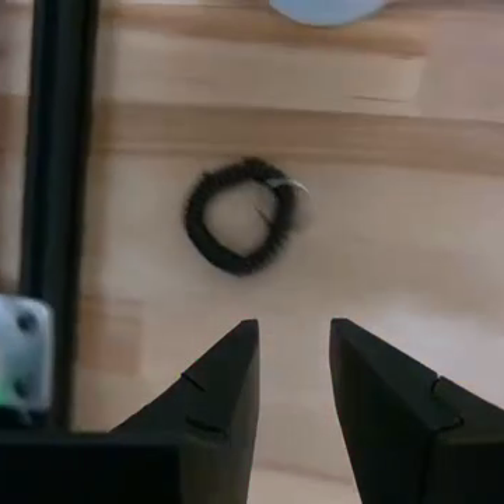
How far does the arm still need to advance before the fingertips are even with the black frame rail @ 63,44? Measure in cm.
approximately 12.6 cm
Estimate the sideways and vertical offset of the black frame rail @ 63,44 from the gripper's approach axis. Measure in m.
0.097 m to the left / 0.076 m up
